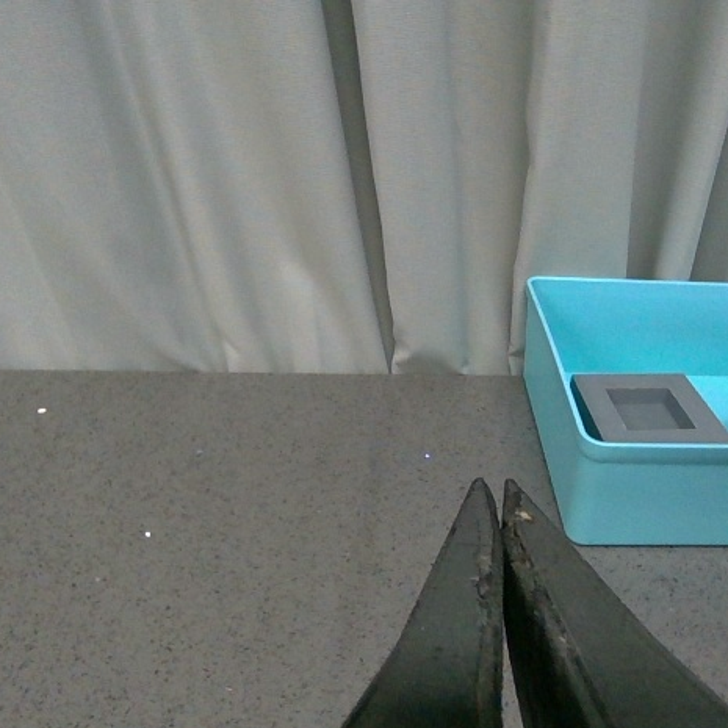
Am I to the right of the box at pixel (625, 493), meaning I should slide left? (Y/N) N
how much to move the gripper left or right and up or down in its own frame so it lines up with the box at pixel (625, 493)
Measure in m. 0.121 m to the right, then 0.197 m down.
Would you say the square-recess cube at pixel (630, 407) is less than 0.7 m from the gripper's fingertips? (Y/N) Y
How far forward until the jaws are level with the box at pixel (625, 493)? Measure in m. Approx. 0.237 m.
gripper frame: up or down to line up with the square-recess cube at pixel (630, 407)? Down.
